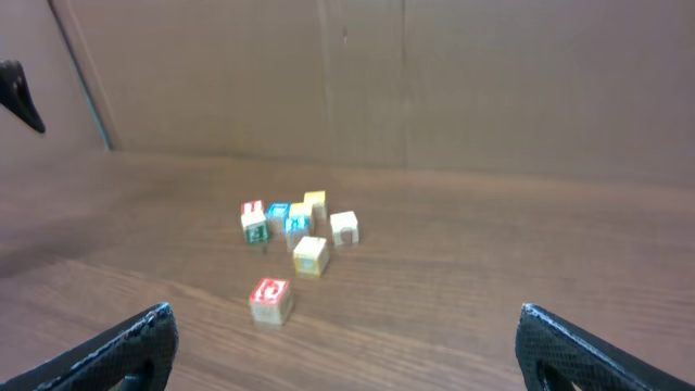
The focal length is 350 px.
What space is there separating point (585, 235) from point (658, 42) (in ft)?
0.876

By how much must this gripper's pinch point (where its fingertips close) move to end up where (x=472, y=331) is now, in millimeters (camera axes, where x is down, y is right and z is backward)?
(88, 115, -217)

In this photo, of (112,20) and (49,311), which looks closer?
(49,311)

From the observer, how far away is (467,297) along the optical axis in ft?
1.142

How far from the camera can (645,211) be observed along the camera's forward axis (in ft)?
1.495

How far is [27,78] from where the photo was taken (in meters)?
0.843

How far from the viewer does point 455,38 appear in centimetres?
53.0

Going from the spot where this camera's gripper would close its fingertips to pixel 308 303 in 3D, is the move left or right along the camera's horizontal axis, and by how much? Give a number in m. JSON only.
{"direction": "left", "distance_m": 0.036}

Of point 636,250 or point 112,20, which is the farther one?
point 112,20

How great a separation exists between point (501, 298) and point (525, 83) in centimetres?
34.0

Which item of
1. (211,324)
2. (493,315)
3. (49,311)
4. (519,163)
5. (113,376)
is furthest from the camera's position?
(519,163)

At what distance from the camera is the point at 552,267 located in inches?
14.74

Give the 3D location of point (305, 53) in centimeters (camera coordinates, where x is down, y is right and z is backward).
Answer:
(-25.1, -6.9, -63.1)

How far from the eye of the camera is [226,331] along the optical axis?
336mm

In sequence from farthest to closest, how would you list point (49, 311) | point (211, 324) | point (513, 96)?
point (513, 96) → point (49, 311) → point (211, 324)

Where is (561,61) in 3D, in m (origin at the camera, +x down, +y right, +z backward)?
(-0.186, 0.306, -0.491)

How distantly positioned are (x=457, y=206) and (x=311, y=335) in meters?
0.290

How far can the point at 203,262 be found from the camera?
44.0 centimetres

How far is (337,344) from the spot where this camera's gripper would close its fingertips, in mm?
238

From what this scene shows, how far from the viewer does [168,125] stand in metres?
0.852

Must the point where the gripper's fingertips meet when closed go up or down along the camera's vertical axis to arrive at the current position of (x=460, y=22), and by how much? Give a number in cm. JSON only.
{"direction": "up", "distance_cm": 28.8}

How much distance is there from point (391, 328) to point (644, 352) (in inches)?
7.91

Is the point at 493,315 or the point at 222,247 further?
the point at 222,247

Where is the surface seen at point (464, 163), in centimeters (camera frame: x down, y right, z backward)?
(-5.2, 20.7, -60.6)

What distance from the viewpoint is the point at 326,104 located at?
659 mm

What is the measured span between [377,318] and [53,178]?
0.822 m

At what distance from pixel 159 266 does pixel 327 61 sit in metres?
0.424
